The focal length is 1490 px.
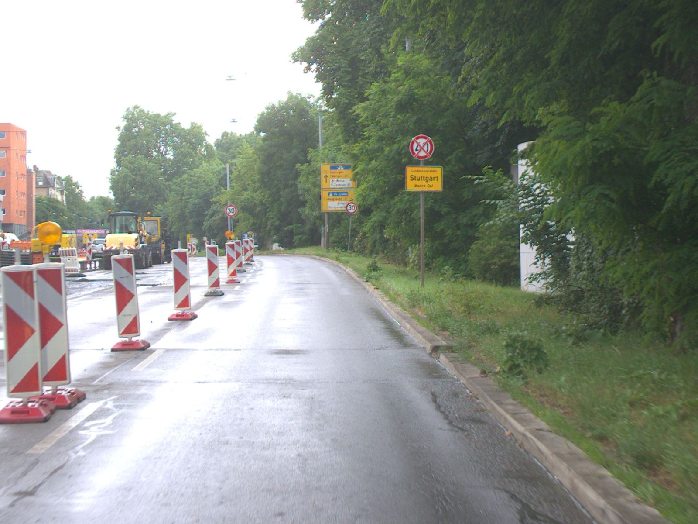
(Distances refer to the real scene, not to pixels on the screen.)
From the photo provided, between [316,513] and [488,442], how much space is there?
3.15m

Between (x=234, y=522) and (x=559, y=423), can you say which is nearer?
(x=234, y=522)

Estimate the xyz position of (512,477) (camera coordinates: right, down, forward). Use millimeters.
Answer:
(1047, 1369, 9614)

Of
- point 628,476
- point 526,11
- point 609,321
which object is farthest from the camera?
point 609,321

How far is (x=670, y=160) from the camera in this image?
587 inches

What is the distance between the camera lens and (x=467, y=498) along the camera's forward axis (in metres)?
8.93

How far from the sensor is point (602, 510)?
823 cm

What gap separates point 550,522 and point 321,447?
3109mm

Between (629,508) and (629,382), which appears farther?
(629,382)

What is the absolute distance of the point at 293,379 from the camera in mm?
15394

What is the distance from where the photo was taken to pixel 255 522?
8073 millimetres

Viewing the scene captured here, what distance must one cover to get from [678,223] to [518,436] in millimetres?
5195

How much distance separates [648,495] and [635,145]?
745 cm

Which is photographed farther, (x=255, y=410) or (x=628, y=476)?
(x=255, y=410)

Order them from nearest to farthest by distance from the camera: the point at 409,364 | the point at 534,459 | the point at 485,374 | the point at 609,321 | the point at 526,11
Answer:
the point at 534,459 < the point at 485,374 < the point at 409,364 < the point at 526,11 < the point at 609,321

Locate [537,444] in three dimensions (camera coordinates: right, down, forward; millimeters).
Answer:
(1345, 1294, 10722)

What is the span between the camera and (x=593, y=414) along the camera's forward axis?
11.1 meters

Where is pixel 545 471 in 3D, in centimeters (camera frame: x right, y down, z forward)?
(130, 138, 993)

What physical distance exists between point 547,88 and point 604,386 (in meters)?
6.01

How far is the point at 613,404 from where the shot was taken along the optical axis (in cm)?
1106

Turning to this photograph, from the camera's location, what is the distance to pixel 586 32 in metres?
18.0

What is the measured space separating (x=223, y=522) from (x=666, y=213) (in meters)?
9.60

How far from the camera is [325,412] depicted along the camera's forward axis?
12789 millimetres
